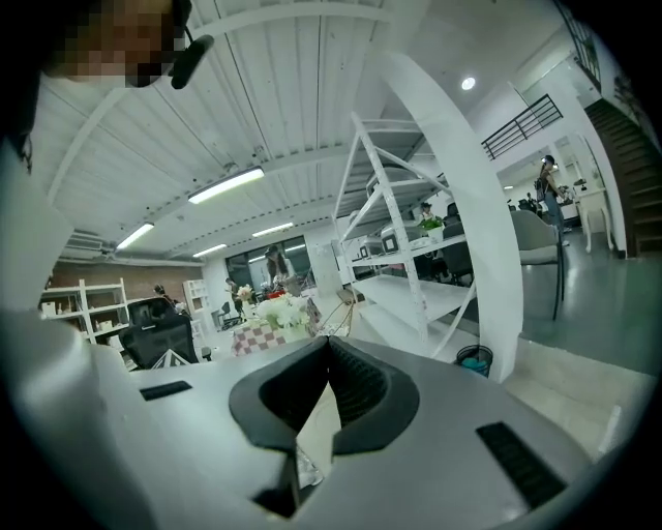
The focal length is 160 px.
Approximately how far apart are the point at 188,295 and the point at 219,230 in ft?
8.312

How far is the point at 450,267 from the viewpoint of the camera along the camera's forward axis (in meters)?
1.186

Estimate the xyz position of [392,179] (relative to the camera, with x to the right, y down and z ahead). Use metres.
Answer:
(0.440, -0.580, 0.999)

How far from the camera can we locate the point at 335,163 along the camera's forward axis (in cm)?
267.2

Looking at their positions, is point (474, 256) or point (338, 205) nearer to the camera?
point (474, 256)

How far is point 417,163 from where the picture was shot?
5151 millimetres

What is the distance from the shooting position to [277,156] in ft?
6.850

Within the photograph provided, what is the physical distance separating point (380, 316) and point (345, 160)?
278.2 cm

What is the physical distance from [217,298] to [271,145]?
4.855 metres

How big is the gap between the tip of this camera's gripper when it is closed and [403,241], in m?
0.798

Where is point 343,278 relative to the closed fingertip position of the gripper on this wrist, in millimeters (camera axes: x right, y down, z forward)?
(458, 563, 5210)

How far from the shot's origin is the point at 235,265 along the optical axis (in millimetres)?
4478

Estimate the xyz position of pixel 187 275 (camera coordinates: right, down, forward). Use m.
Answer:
(-4.910, 0.510, 4.255)

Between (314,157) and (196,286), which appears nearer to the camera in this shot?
(314,157)

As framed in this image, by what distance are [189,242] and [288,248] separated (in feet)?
10.136

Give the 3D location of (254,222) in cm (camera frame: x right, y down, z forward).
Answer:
(-209.5, -107.9, 401.3)

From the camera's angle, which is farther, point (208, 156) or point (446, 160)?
point (208, 156)

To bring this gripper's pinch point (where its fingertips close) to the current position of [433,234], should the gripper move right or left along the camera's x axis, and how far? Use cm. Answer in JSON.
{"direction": "right", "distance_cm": 67.9}

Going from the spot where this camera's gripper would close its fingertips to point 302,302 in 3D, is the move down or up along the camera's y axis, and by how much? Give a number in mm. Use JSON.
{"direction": "down", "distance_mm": 59}

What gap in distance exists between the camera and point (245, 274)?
4.526 meters

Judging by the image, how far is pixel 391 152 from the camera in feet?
3.723

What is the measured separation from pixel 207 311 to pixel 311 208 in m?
4.861

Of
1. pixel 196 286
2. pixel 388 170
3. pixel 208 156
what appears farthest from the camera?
pixel 196 286

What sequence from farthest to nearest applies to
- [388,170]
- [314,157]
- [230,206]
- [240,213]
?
[240,213], [230,206], [314,157], [388,170]

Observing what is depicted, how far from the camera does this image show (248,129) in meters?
1.431

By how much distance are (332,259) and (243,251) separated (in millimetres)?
2894

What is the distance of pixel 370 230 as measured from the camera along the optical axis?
7.380ft
